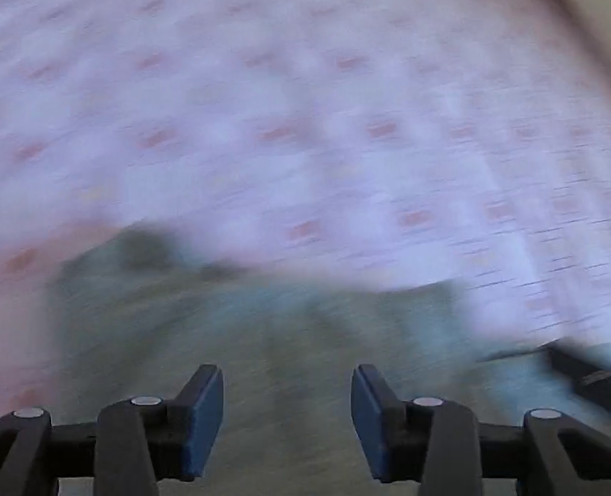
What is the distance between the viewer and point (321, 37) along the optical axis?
44.8 centimetres

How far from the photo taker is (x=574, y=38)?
630mm

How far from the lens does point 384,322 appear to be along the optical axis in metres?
0.30

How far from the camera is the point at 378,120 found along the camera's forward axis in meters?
0.41

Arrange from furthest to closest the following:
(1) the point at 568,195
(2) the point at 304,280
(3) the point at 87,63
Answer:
1. (1) the point at 568,195
2. (3) the point at 87,63
3. (2) the point at 304,280

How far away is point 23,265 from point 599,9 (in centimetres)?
72.4

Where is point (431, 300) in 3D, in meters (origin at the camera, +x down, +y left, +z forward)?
(0.031, -0.075, 0.317)

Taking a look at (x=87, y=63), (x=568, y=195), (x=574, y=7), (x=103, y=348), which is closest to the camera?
(x=103, y=348)

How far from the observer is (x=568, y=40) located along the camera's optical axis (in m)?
0.62

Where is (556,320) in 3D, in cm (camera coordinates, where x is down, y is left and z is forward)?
(5.0, -17.5, 34.9)

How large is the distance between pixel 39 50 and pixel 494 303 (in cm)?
37.1

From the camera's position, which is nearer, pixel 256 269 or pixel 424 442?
pixel 424 442

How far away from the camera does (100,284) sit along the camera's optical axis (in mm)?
253

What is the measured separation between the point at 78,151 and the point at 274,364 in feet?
0.59

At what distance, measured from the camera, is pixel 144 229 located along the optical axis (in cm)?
29.7

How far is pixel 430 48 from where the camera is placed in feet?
1.61

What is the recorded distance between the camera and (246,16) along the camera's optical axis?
0.44 metres

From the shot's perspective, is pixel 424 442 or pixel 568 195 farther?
pixel 568 195

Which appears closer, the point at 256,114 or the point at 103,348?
the point at 103,348

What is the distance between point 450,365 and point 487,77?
1.051 ft

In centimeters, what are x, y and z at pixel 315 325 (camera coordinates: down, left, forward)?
(4.0, -0.5, 28.1)

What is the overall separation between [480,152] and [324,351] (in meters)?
0.24

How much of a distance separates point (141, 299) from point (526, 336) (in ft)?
0.78
